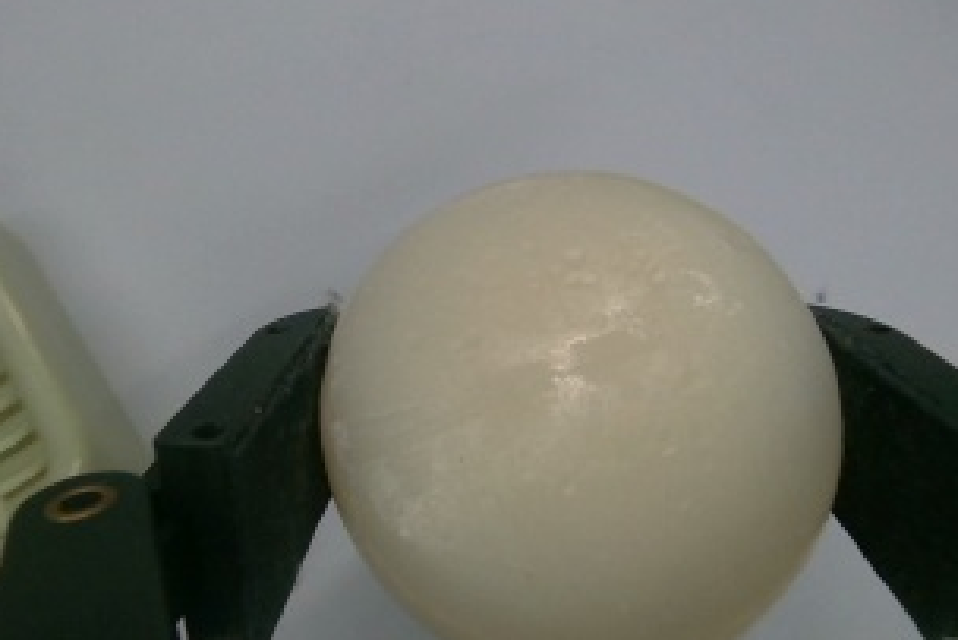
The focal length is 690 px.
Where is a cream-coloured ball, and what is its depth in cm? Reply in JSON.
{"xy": [584, 408], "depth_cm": 7.2}
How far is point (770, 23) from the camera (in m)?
0.248
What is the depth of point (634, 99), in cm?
22.8
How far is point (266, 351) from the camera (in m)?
0.084
